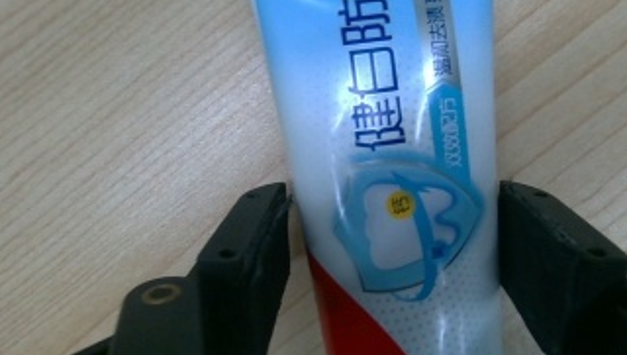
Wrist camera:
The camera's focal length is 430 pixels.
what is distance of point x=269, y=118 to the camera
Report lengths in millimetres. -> 110 mm
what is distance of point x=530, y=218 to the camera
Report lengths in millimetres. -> 74 mm
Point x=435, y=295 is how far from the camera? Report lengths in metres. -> 0.084 m
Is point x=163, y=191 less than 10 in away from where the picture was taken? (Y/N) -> Y
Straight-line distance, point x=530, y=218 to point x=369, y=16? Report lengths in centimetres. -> 5.1 cm
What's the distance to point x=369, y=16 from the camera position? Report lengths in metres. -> 0.087 m
